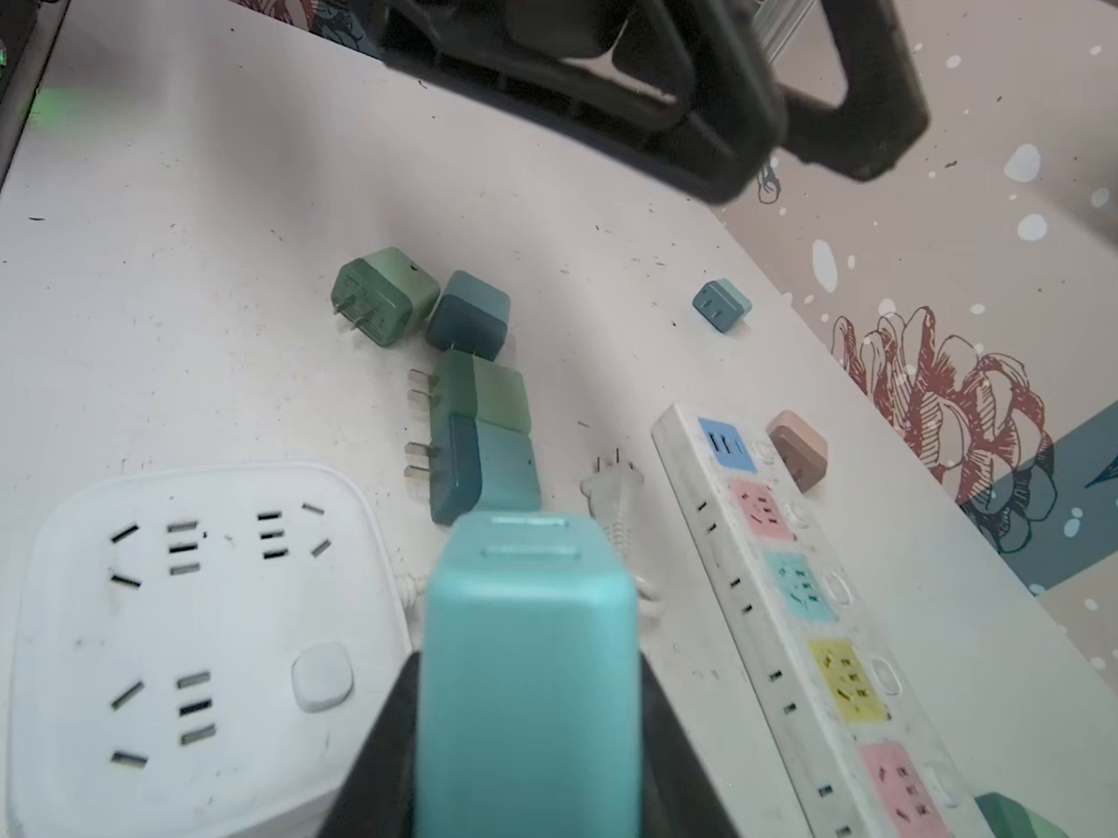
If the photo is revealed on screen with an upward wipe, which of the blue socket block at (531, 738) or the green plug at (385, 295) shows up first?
the blue socket block

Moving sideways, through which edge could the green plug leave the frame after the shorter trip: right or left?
left

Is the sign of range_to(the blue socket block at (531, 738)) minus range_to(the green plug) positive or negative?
negative

